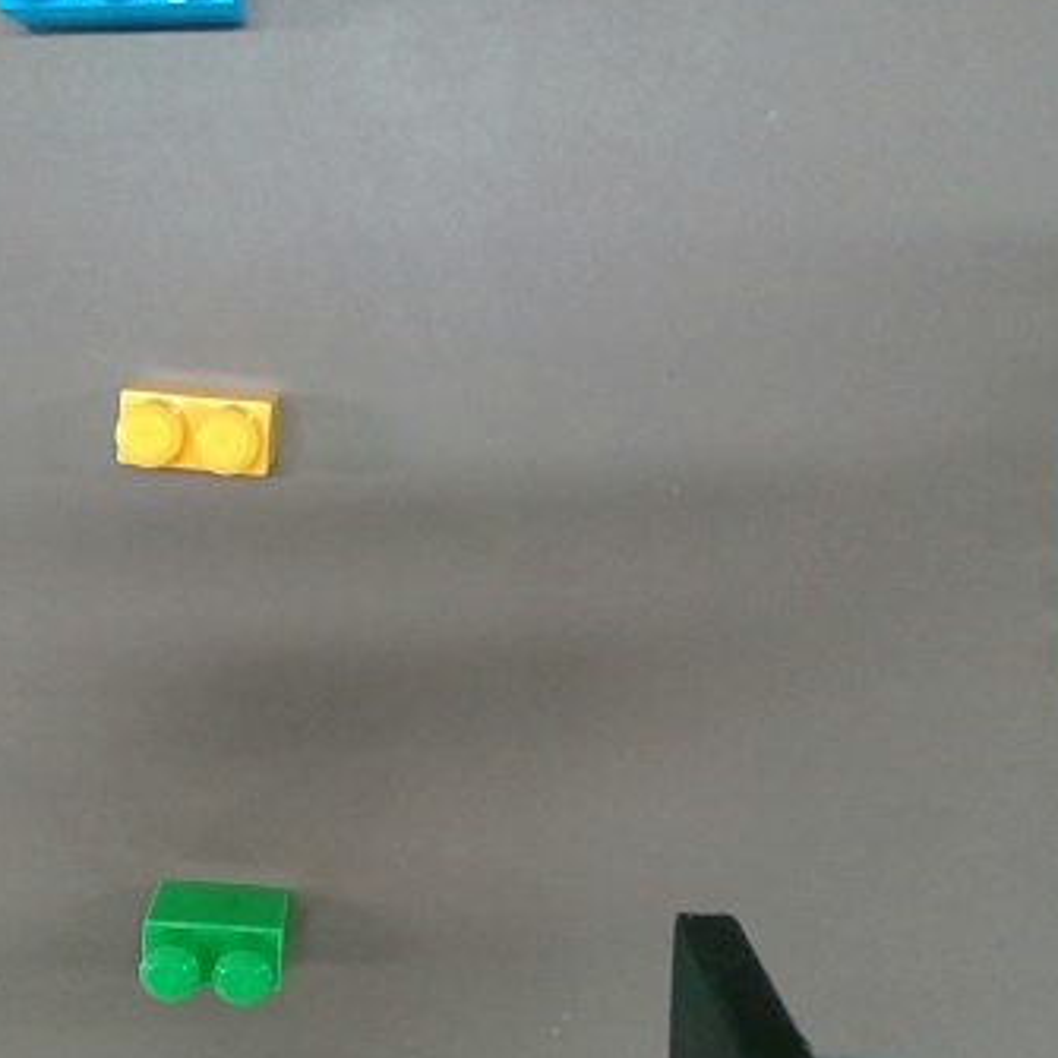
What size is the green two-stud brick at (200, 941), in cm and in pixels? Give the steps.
True size ≈ 6.2 cm
Endpoints: (142, 937), (281, 948)
Apparent size = sqrt((281 - 142)^2 + (948 - 937)^2) = 139 px
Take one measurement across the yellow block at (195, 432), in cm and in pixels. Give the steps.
True size ≈ 6.3 cm
Endpoints: (117, 429), (272, 435)
Apparent size = sqrt((272 - 117)^2 + (435 - 429)^2) = 155 px
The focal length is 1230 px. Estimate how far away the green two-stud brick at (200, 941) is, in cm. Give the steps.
Depth = focal length * true size / apparent size = 1230 * 6.2 / 139 = 54.9 cm
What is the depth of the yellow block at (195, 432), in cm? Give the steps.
Depth = focal length * true size / apparent size = 1230 * 6.3 / 155 = 50.0 cm
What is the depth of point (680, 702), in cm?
56.8
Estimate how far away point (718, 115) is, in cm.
52.1
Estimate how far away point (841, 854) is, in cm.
58.2
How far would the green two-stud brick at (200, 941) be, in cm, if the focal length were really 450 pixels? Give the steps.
Depth = focal length * true size / apparent size = 450 * 6.2 / 139 = 20.1 cm
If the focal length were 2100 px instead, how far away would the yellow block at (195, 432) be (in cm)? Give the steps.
Depth = focal length * true size / apparent size = 2100 * 6.3 / 155 = 85.4 cm
